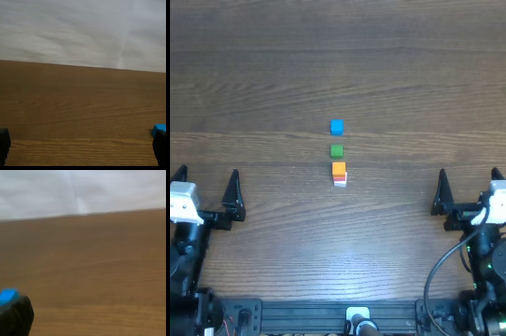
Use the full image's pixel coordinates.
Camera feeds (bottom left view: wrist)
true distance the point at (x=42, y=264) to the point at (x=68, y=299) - 0.143 m.
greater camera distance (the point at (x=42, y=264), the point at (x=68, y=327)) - The point at (x=42, y=264).
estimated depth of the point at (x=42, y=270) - 0.458 m.
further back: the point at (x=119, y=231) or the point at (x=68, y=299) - The point at (x=119, y=231).
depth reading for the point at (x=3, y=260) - 0.532 m.
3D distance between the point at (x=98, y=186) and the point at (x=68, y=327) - 0.436 m.
